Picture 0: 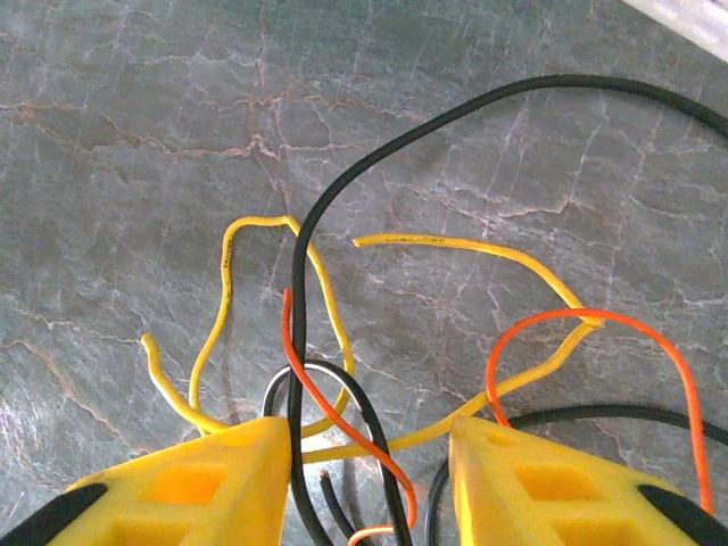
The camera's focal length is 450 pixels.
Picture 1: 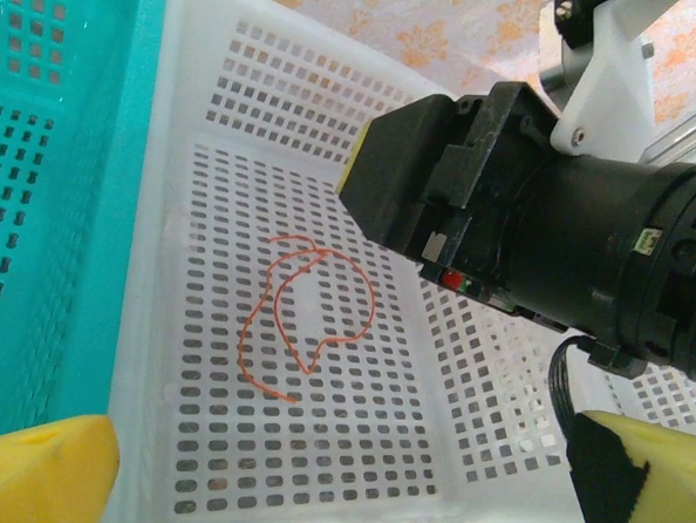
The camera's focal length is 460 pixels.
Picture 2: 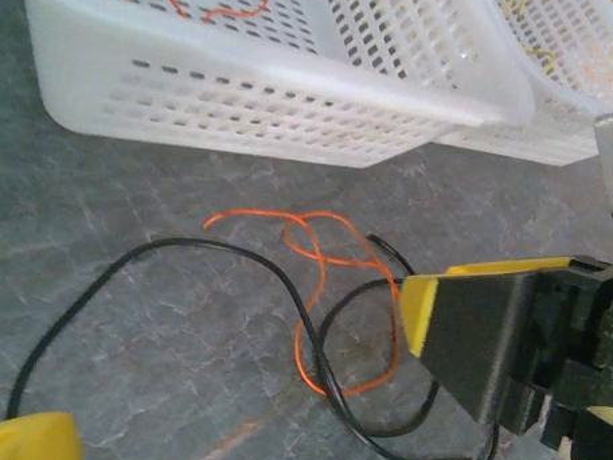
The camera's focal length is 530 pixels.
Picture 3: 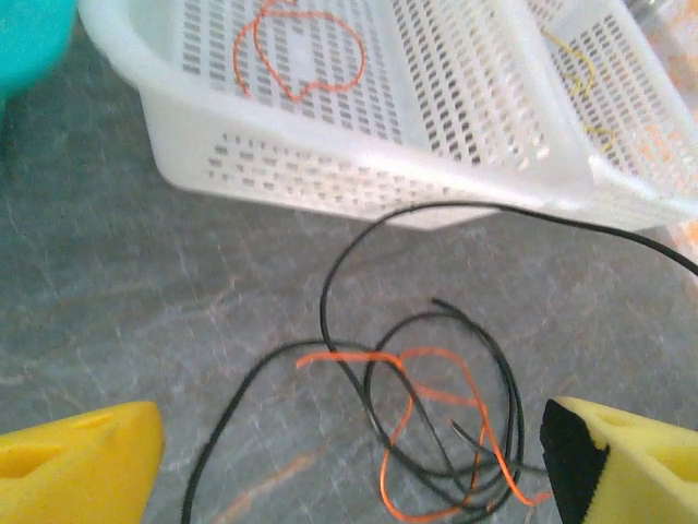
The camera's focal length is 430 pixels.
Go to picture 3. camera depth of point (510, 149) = 11.2 inches
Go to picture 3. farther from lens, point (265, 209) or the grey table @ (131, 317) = point (265, 209)
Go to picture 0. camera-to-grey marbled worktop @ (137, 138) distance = 7.0 inches
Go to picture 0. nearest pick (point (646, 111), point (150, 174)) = point (646, 111)
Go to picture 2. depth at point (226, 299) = 9.8 inches
